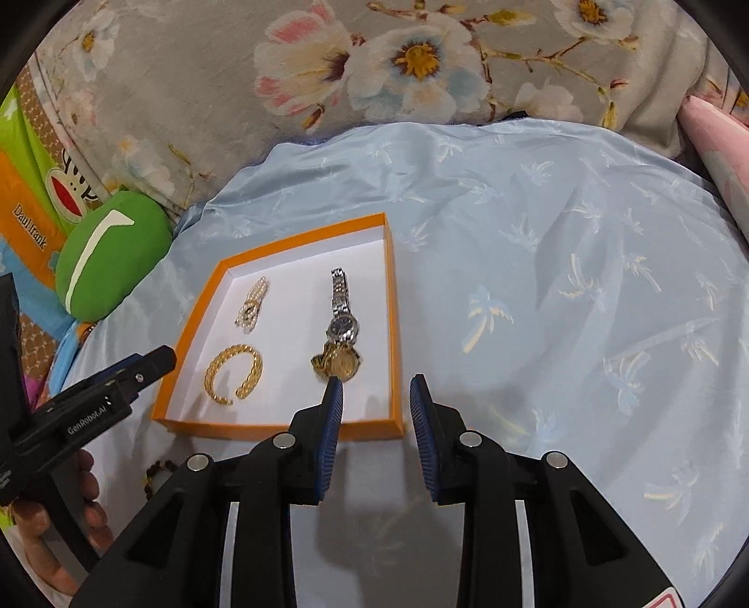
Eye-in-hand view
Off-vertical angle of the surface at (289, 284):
89 degrees
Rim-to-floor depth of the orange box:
3 centimeters
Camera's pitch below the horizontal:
45 degrees
